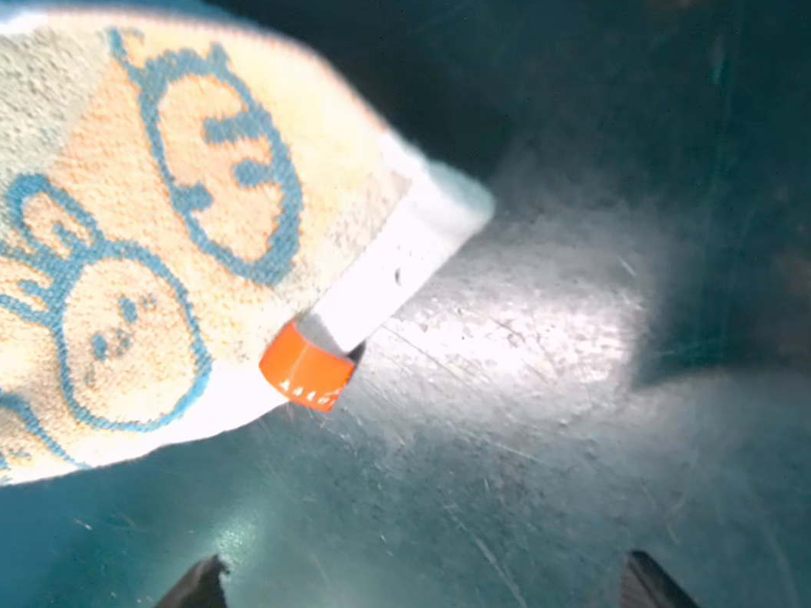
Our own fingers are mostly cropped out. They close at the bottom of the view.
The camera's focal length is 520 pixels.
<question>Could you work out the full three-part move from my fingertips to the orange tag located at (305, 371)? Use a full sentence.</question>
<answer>My fingers reach the orange tag located at (305, 371) once I move 2.1 cm to the left, 2.2 cm up and 3.5 cm forward.</answer>
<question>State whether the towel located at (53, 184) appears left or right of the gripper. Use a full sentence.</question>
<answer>To line up with the towel located at (53, 184), the gripper must shift left.</answer>
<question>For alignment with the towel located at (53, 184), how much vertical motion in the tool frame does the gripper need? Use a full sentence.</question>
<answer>Seen from the wrist camera, the towel located at (53, 184) sits off the gripper axis vertically, at 5.7 cm up.</answer>
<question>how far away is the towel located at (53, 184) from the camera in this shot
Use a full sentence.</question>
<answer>The depth of the towel located at (53, 184) is 11.3 cm.</answer>
